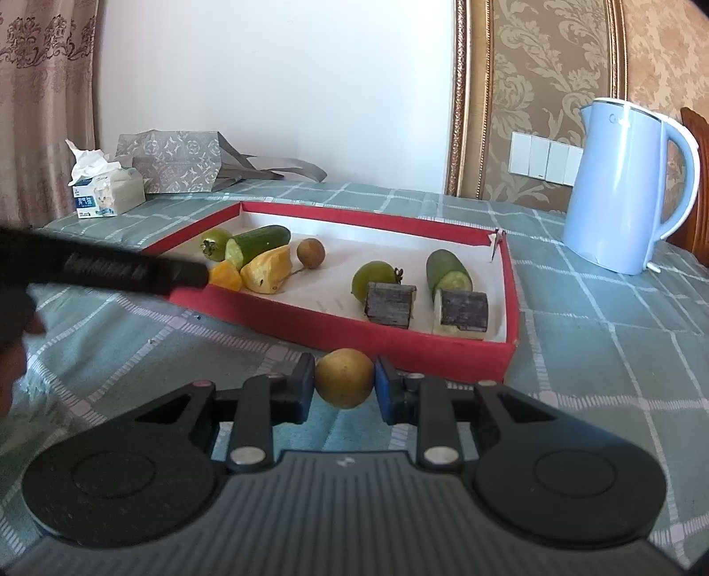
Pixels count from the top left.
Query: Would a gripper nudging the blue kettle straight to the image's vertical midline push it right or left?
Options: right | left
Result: left
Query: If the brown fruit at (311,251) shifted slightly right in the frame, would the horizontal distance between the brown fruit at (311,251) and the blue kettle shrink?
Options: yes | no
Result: yes
